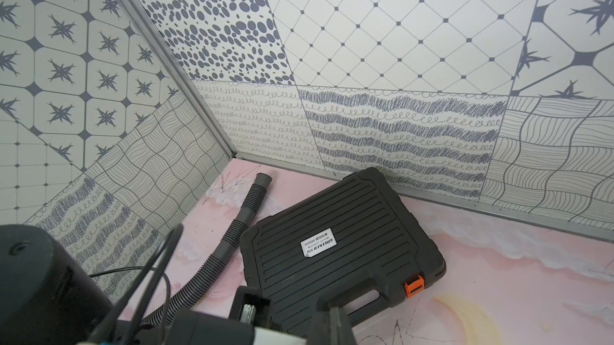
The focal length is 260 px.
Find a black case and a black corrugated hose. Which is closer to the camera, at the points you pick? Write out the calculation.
Black case: at (383, 252), depth ≈ 49.9 cm
Black corrugated hose: at (194, 289), depth ≈ 59.6 cm
Compare the depths: 49.9 < 59.6
Closer to the camera: black case
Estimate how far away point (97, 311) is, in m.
0.13
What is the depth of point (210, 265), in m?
0.62
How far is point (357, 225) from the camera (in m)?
0.55
